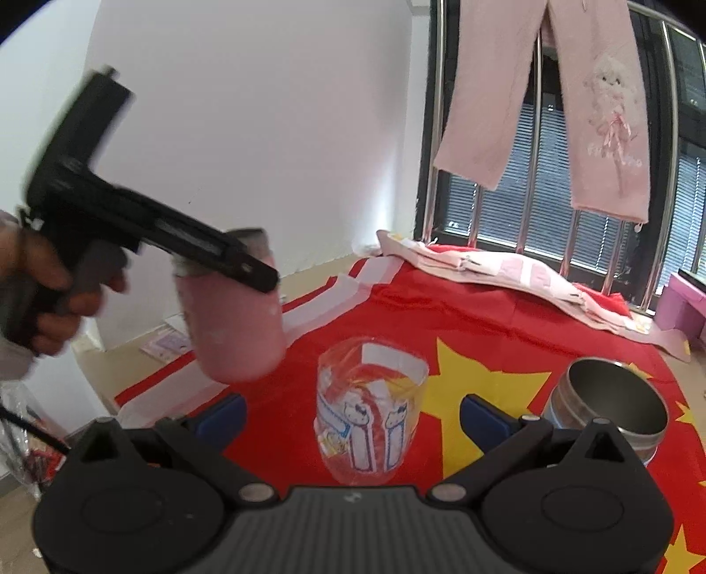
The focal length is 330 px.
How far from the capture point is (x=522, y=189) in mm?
730

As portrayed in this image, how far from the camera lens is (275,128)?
488 mm

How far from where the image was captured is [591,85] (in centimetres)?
44.6

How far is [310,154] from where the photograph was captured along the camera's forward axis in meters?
0.59

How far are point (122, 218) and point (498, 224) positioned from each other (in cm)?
87.2

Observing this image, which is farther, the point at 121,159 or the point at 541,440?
the point at 121,159

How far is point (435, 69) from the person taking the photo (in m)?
0.70

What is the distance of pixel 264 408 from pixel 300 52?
1.954 ft

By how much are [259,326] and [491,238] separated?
0.78 m

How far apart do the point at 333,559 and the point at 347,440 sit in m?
0.16

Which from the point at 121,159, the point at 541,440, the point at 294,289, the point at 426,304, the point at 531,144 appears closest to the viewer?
the point at 541,440

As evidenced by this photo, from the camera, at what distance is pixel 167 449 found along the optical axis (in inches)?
2.83

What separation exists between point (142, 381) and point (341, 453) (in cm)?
24.5

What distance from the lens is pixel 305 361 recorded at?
1.212 ft

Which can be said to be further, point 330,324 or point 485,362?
point 330,324

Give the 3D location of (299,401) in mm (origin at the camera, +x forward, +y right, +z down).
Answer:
(309, -53, 77)

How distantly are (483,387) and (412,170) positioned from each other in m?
0.78

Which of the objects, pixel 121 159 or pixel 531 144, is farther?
pixel 531 144

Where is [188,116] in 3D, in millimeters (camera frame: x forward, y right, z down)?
(345, -227, -278)

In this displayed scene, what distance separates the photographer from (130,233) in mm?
135

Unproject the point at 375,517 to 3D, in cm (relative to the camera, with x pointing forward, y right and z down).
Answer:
(5.0, 0.4, 3.4)

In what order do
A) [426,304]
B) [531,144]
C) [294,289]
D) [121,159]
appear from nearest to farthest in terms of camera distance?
[121,159] → [426,304] → [294,289] → [531,144]

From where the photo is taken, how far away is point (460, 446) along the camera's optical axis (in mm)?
262
